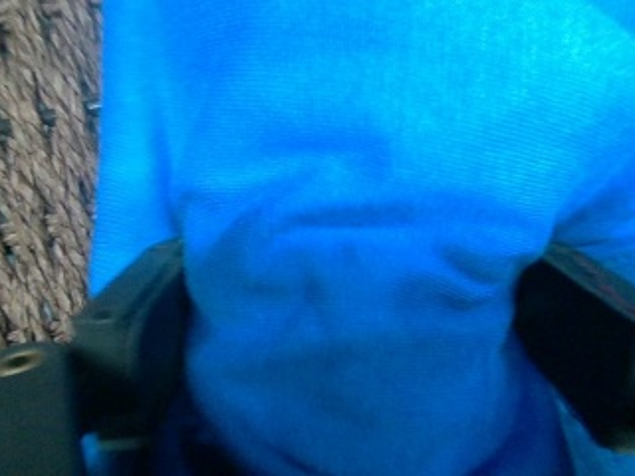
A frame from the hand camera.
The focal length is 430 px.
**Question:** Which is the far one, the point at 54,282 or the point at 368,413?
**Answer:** the point at 54,282

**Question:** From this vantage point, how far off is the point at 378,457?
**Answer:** 0.084 m

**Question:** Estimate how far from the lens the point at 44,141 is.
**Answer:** 0.107 m

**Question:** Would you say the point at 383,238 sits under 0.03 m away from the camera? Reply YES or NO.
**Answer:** NO

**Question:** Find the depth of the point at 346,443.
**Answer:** 0.083 m

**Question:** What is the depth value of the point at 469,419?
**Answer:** 0.085 m

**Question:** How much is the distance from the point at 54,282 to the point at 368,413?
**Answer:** 0.085 m

